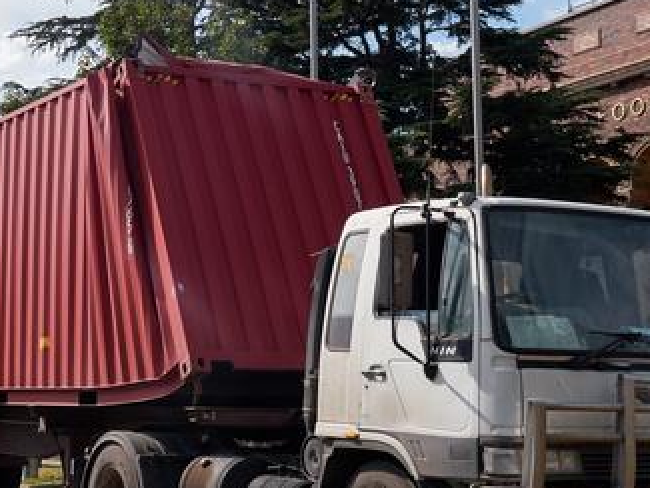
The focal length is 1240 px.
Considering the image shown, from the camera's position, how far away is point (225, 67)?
10.4 meters

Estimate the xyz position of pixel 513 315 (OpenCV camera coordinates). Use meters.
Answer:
(1.00, 0.38, 6.68)

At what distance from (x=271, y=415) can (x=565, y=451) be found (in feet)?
11.4

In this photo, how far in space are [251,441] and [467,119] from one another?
11.5 meters

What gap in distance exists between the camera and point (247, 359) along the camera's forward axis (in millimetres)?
9252

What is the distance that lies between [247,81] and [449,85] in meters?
11.4

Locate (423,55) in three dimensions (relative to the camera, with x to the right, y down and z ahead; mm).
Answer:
(1738, -3368, 22372)

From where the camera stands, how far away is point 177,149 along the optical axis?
9.82 meters

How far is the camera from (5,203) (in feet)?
39.3

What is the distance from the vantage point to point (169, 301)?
9269 mm

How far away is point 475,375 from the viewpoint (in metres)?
6.59

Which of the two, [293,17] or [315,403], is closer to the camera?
[315,403]

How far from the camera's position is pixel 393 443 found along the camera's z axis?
705 centimetres

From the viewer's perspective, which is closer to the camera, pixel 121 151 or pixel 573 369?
pixel 573 369

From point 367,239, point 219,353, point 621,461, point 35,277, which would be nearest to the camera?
point 621,461

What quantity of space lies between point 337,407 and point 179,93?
3537 millimetres

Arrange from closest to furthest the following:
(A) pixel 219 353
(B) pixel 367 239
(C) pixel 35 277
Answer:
1. (B) pixel 367 239
2. (A) pixel 219 353
3. (C) pixel 35 277

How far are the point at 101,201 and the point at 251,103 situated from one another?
4.94 ft

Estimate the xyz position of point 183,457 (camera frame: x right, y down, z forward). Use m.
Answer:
(-1.08, 1.63, 9.35)

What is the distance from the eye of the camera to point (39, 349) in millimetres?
11052

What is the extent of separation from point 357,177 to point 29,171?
3.20 meters

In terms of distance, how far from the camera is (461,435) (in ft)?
21.6
